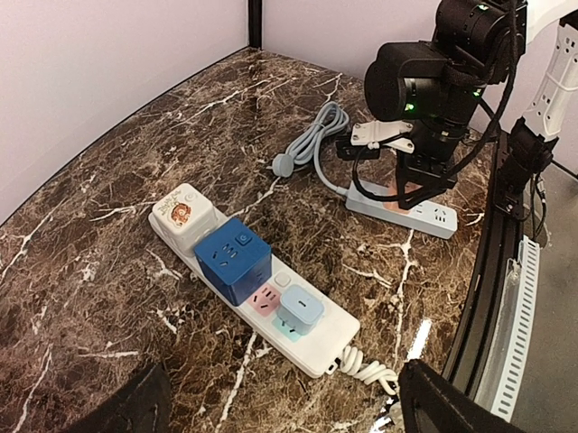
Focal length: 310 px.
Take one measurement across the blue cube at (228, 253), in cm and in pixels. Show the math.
True size ~ 7.6 cm
Opposite edges: (210, 235), (260, 284)
Size in pixels = sqrt((260 - 210)**2 + (284 - 235)**2) = 70 px
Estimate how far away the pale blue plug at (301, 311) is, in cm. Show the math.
True size ~ 4.3 cm
Opposite edges: (280, 296), (316, 322)
Size in pixels = sqrt((316 - 280)**2 + (322 - 296)**2) = 44 px
Depth = focal length * true size / size in pixels = 310 * 4.3 / 44 = 30.3 cm
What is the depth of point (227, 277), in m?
0.286
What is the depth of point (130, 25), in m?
0.499
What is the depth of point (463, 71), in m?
0.218
